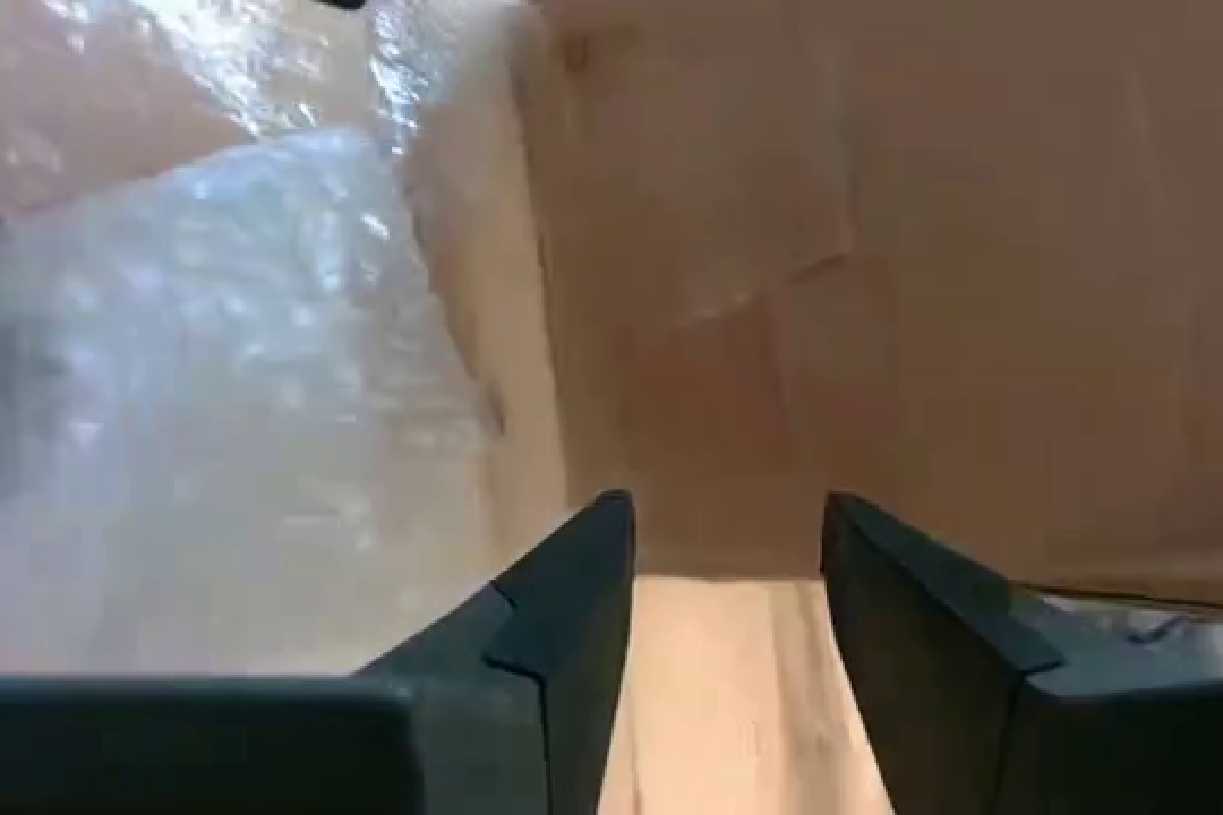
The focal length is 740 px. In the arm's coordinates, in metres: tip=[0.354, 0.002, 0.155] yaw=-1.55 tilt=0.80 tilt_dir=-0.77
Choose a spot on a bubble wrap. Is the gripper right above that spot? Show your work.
Bubble wrap: pixel (220, 512)
Going straight down, the gripper lands at: (404, 534)
Offset right in the picture ≈ -0.055 m
Offset up in the picture ≈ 0.006 m
Picture right, in the arm's axes = (cos(yaw), sin(yaw)) = (cos(-1.55), sin(-1.55)) = (0.021, -1.000)
Picture up, in the arm's axes = (-sin(yaw), cos(yaw)) = (1.000, 0.021)
Move = offset right × picture right + offset up × picture up = -0.055 × (0.021, -1.000) + 0.006 × (1.000, 0.021) = (0.005, 0.055) m
Goal = tip + move = (0.354, 0.002) + (0.005, 0.055) = (0.359, 0.057) m
Length of the move = √(0.005² + 0.055²) = 0.055 m
Lined up (within 0.02 m)? 0.055 ≥ 0.02, so no
